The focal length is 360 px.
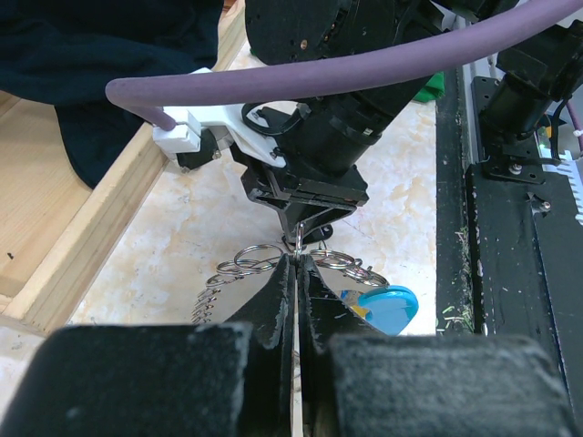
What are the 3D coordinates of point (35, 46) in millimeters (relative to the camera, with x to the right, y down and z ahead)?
(-244, -162, 331)

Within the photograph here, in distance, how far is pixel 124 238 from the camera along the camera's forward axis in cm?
34.6

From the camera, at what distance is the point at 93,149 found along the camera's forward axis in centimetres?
38.9

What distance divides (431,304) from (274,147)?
0.688 feet

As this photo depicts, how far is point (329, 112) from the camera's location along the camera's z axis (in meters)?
0.214

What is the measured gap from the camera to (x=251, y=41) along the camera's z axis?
15.6 cm

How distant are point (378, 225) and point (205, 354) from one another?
35.0cm

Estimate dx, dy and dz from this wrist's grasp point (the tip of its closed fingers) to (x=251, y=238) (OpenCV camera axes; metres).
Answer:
(-0.045, 0.000, 0.204)

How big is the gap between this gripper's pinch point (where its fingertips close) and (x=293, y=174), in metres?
0.084

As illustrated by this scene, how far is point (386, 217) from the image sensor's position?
0.376 metres

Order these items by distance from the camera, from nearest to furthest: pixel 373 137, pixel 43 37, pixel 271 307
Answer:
1. pixel 271 307
2. pixel 373 137
3. pixel 43 37

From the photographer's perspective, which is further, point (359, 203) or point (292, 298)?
point (359, 203)

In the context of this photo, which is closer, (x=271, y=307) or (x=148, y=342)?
(x=148, y=342)

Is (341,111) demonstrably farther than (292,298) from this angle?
Yes

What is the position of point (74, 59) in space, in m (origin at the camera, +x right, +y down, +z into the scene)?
(-0.212, -0.152, 0.336)

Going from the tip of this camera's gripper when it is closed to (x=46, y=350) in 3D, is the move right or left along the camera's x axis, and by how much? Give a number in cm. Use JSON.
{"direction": "left", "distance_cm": 2.5}

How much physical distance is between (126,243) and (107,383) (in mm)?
345

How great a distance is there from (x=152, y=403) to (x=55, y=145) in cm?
46.7

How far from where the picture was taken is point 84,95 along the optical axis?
350 millimetres

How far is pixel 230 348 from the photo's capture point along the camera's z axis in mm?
34

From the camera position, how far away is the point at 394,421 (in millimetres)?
30

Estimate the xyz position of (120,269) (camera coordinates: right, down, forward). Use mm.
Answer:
(-162, 46, 328)

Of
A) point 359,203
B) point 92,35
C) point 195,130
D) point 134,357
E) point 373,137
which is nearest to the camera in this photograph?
point 134,357

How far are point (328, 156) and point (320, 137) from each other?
1.4 cm

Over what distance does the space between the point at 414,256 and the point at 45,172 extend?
1.309 ft

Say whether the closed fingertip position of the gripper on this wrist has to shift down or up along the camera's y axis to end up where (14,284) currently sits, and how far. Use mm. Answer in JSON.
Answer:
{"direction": "down", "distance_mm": 38}

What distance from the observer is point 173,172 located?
39.6 cm
